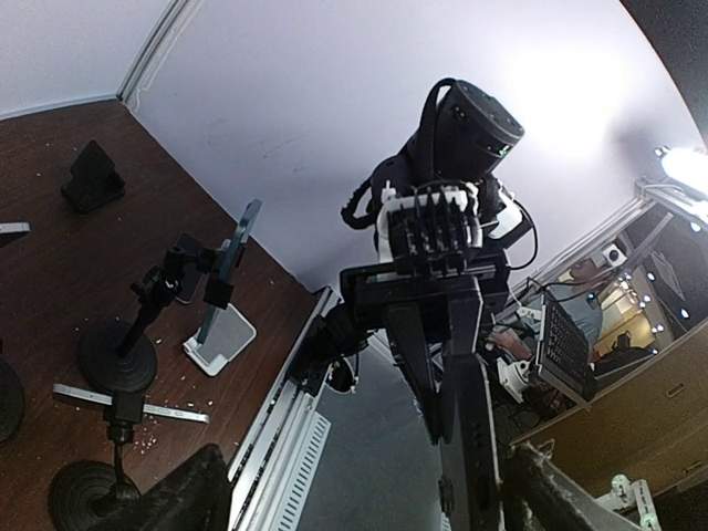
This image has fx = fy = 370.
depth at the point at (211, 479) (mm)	84
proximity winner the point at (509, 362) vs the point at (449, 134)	point at (449, 134)
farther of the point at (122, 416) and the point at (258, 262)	point at (258, 262)
